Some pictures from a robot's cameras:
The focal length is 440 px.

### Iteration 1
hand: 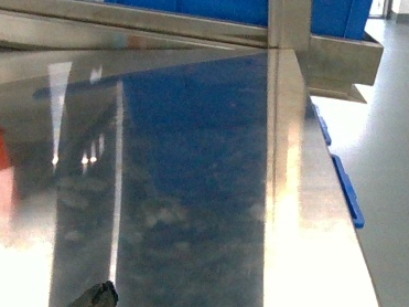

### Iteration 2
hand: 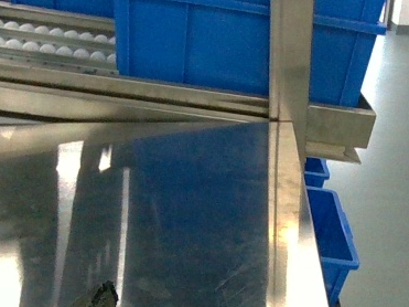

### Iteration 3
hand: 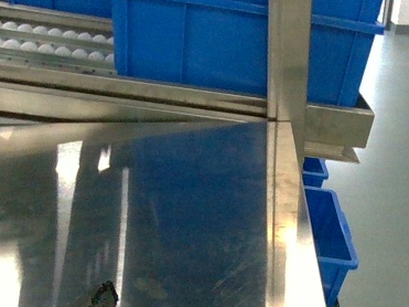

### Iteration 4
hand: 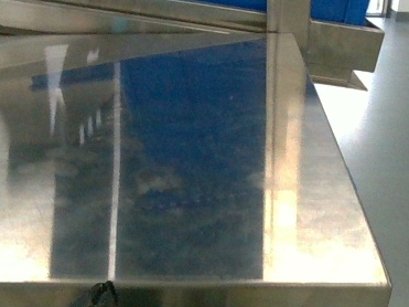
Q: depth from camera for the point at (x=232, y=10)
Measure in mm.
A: 729 millimetres
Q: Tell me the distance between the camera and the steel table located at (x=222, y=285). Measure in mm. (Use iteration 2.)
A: 393 millimetres
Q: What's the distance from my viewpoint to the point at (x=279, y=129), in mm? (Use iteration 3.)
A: 720 millimetres
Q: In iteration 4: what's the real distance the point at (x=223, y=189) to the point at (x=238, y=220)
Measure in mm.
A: 36 millimetres
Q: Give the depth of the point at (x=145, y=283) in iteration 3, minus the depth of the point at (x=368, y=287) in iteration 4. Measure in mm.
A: 215 millimetres
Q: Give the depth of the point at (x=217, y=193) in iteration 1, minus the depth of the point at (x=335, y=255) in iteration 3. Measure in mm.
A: -884 millimetres
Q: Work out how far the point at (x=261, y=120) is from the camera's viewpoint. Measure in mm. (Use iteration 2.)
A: 764 millimetres
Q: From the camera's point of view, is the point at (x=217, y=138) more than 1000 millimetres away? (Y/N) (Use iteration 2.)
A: N
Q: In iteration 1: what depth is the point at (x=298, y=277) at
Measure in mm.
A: 234 millimetres
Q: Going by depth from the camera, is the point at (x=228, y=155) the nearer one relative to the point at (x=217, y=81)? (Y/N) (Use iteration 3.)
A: Y
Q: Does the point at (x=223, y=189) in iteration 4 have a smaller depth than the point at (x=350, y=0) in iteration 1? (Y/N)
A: Y
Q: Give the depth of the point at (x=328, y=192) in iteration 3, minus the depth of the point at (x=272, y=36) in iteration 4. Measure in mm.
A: 631 millimetres
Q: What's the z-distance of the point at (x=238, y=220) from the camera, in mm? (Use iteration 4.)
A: 241 millimetres
